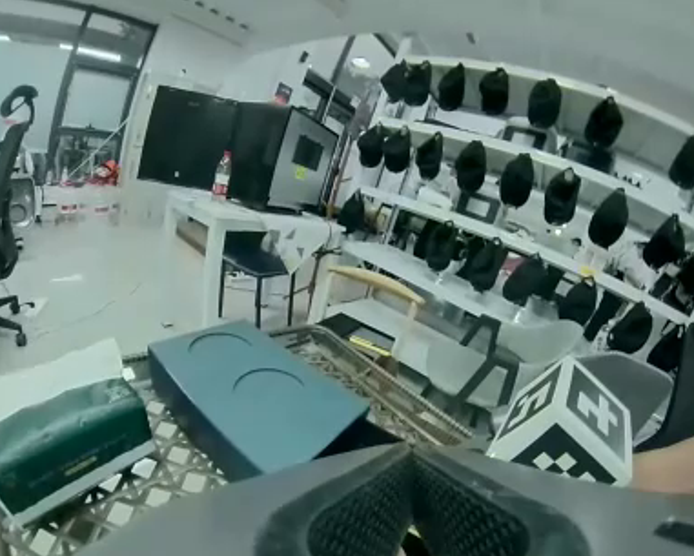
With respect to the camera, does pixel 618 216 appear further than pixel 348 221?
No

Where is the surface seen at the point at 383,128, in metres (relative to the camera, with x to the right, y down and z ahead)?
(0.181, -0.854, 1.485)

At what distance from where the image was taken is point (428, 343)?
5.714ft

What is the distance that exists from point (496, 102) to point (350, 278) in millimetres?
1081

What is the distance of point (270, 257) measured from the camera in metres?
1.784

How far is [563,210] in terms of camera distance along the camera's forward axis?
96.0 cm

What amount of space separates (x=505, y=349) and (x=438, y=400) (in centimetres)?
40.6

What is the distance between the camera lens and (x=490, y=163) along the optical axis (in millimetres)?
1342

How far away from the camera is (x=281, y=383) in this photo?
0.303 meters

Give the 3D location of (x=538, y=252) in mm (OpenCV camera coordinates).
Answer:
(832, -135, 1032)

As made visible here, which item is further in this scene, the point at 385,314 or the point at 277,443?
the point at 385,314

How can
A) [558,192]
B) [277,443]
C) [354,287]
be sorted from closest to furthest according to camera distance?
[277,443]
[558,192]
[354,287]

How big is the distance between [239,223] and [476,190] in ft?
3.509

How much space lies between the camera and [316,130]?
4.156 feet

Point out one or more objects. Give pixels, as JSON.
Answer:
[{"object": "green-and-white package", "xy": [64, 434]}]

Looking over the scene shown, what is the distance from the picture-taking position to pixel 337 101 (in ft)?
17.218

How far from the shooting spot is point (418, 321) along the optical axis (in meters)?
2.049

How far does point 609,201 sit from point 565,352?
0.662 metres
